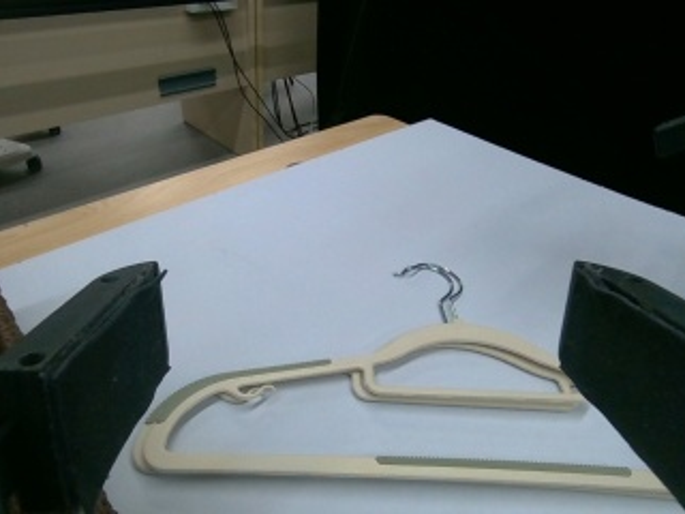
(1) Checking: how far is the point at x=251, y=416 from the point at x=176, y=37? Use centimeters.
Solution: Just about 145.4 cm.
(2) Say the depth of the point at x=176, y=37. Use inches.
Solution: It's roughly 56.0 in from the lens.
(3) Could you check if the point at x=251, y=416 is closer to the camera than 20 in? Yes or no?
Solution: yes
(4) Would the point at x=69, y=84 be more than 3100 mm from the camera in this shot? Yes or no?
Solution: no
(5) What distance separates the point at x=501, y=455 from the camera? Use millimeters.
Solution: I'd estimate 291 mm.
